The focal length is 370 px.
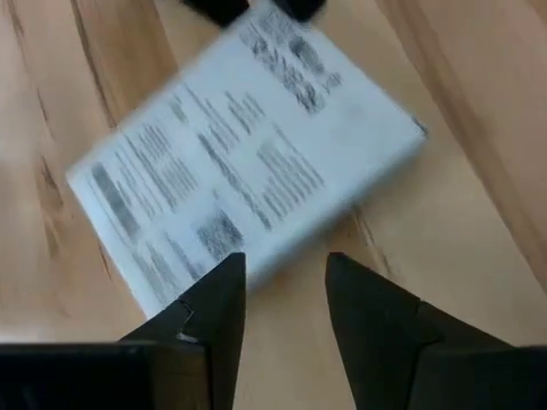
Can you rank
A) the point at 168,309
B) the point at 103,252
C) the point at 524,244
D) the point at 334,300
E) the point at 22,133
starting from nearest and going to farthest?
the point at 168,309
the point at 334,300
the point at 524,244
the point at 103,252
the point at 22,133

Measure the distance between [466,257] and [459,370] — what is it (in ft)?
0.283

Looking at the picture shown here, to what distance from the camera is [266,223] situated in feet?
0.422

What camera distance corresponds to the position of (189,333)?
2.39 inches

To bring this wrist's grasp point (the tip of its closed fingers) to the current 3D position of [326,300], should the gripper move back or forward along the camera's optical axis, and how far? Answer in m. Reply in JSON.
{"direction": "forward", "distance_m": 0.025}

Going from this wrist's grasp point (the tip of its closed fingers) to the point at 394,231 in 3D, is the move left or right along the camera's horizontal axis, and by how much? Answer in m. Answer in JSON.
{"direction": "right", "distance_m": 0.038}

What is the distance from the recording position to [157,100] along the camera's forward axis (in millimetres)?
151

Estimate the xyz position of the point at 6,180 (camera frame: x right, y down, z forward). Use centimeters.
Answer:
(-14.0, -1.3, 18.6)

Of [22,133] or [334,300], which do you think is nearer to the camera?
[334,300]

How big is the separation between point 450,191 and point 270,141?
66 millimetres

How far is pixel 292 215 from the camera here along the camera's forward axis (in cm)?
12.7

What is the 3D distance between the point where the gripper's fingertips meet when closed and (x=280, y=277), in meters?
0.031

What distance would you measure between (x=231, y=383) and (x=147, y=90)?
143mm

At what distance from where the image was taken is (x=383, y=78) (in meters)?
0.147

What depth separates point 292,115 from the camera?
136 millimetres

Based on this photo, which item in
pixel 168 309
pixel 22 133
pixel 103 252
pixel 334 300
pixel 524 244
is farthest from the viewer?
pixel 22 133

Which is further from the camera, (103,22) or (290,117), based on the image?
(103,22)

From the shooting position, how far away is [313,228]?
0.127 m

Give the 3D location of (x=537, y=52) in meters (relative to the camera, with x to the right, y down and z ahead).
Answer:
(0.095, -0.055, 0.135)

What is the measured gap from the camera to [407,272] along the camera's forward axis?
130 millimetres

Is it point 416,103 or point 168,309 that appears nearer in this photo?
point 168,309

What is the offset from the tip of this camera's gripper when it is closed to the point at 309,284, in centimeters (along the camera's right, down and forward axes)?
(0.7, 0.9, 2.7)

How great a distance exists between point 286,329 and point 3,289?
14.0 cm

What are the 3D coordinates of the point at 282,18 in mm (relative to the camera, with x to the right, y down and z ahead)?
(3, -74, 147)

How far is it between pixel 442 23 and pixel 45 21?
0.680ft

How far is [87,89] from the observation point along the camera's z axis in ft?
0.607

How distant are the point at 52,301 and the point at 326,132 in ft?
0.464
